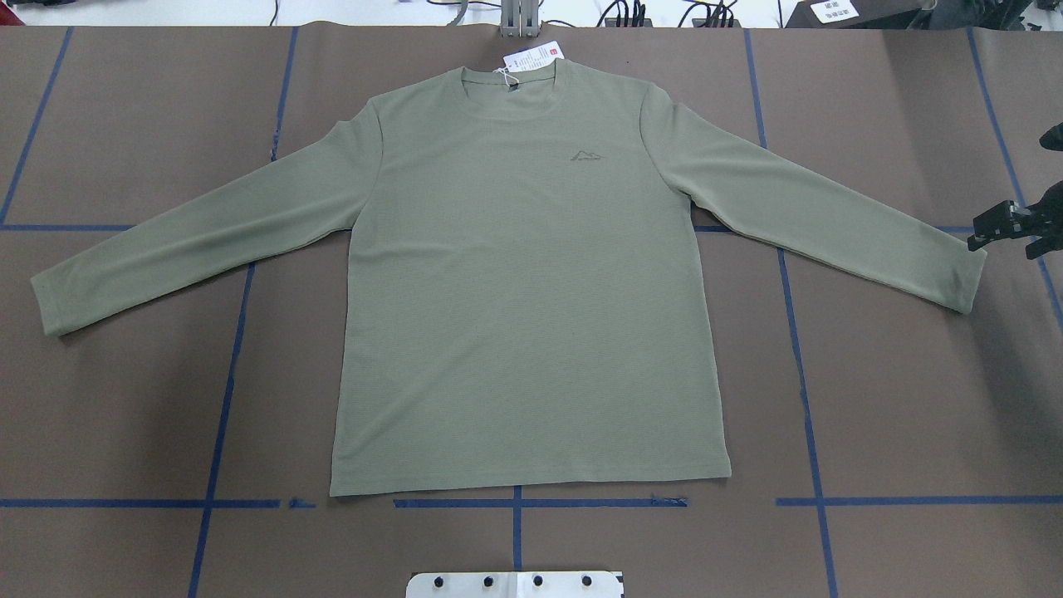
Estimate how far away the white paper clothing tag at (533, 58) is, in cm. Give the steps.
Endpoints: (505, 67), (561, 49)
Actual size ≈ 10.3 cm
Apparent size = √((561 − 505)² + (67 − 49)²) = 59 px
Focal length ≈ 580 px
Depth = focal length × actual size ÷ apparent size = 580 × 10.3 ÷ 59 = 101.3 cm
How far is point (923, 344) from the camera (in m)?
0.838
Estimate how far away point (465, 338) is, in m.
0.829
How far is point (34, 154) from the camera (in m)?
0.934
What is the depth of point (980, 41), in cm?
103.4
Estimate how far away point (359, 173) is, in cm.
92.8
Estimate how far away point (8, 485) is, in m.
0.753
